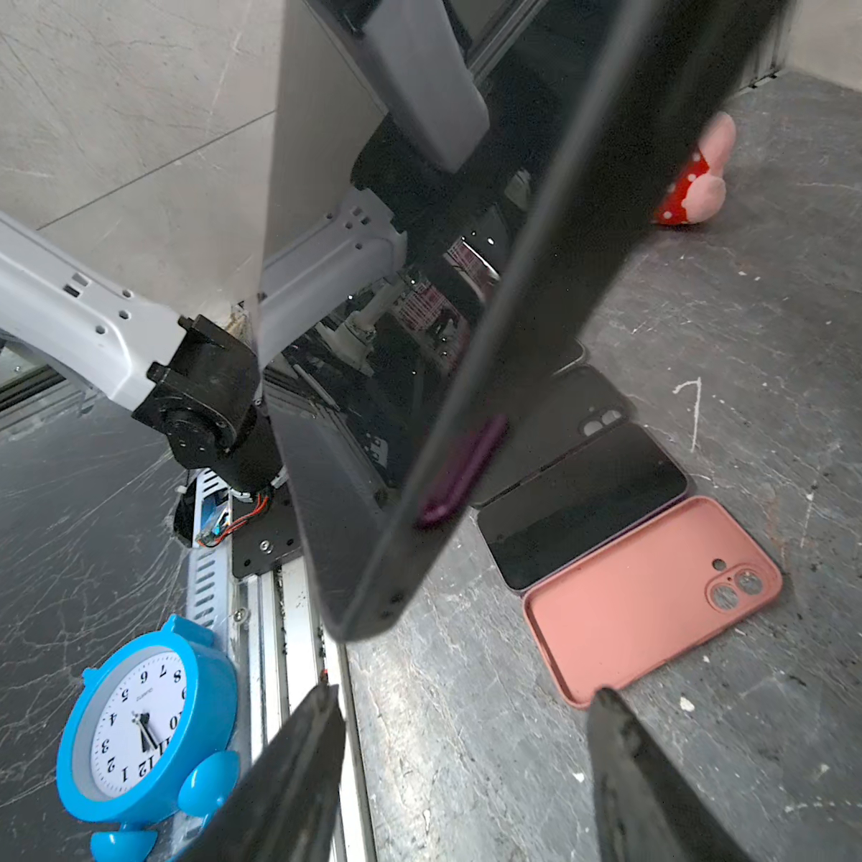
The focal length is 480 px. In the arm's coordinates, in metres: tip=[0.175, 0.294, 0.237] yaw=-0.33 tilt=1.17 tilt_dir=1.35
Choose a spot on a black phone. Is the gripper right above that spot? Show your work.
Black phone: pixel (615, 480)
Going straight down, the gripper lands at: (570, 806)
Gap right in the image ~ 0.055 m
Gap up in the image ~ 0.184 m
Image right, in the arm's axes = (cos(yaw), sin(yaw)) = (cos(-0.33), sin(-0.33)) = (0.946, -0.324)
Image up, in the arm's axes = (-sin(yaw), cos(yaw)) = (0.324, 0.946)
Move = gap right * image right + gap up * image up = 0.055 * (0.946, -0.324) + 0.184 * (0.324, 0.946) = (0.112, 0.156) m
Target = tip + move = (0.175, 0.294) + (0.112, 0.156) = (0.287, 0.450) m
Distance to move = sqrt(0.112**2 + 0.156**2) = 0.192 m
Lined up (within 0.02 m)? 0.192 >= 0.02, so no
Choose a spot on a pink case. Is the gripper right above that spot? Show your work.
Pink case: pixel (629, 605)
Going straight down, the gripper lands at: (570, 806)
Gap right in the image ~ 0.049 m
Gap up in the image ~ 0.097 m
Image right, in the arm's axes = (cos(yaw), sin(yaw)) = (cos(-0.33), sin(-0.33)) = (0.946, -0.324)
Image up, in the arm's axes = (-sin(yaw), cos(yaw)) = (0.324, 0.946)
Move = gap right * image right + gap up * image up = 0.049 * (0.946, -0.324) + 0.097 * (0.324, 0.946) = (0.078, 0.076) m
Target = tip + move = (0.175, 0.294) + (0.078, 0.076) = (0.253, 0.370) m
Distance to move = sqrt(0.078**2 + 0.076**2) = 0.109 m
Lined up (within 0.02 m)? 0.109 >= 0.02, so no
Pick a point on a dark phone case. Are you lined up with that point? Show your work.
Dark phone case: pixel (581, 405)
Going straight down, the gripper lands at: (570, 806)
Gap right in the image ~ 0.040 m
Gap up in the image ~ 0.257 m
Image right, in the arm's axes = (cos(yaw), sin(yaw)) = (cos(-0.33), sin(-0.33)) = (0.946, -0.324)
Image up, in the arm's axes = (-sin(yaw), cos(yaw)) = (0.324, 0.946)
Move = gap right * image right + gap up * image up = 0.040 * (0.946, -0.324) + 0.257 * (0.324, 0.946) = (0.121, 0.230) m
Target = tip + move = (0.175, 0.294) + (0.121, 0.230) = (0.296, 0.524) m
Distance to move = sqrt(0.121**2 + 0.230**2) = 0.260 m
Lined up (within 0.02 m)? 0.260 >= 0.02, so no
